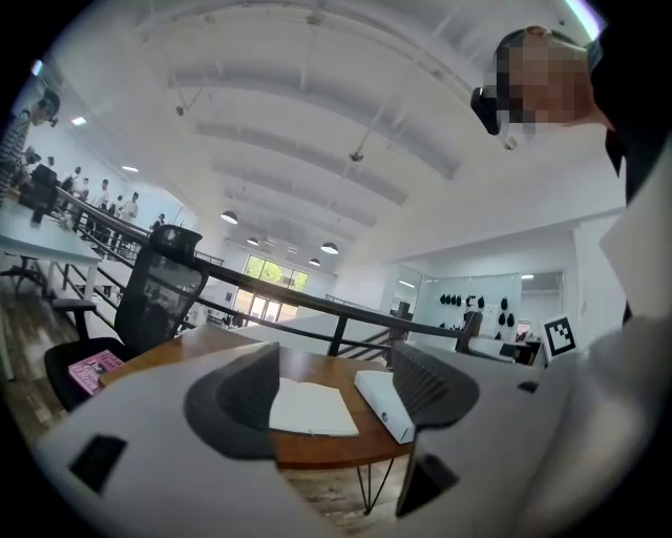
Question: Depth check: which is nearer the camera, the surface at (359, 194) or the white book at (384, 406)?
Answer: The white book at (384, 406).

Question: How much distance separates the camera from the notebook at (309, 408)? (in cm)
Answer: About 35.0 centimetres.

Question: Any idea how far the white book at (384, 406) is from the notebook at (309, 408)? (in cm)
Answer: About 21.5 centimetres.

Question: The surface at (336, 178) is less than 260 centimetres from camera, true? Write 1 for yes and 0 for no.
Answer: 0

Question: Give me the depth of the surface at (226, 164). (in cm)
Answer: About 375.8 centimetres.

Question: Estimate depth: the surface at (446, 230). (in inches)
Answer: About 91.0 inches.

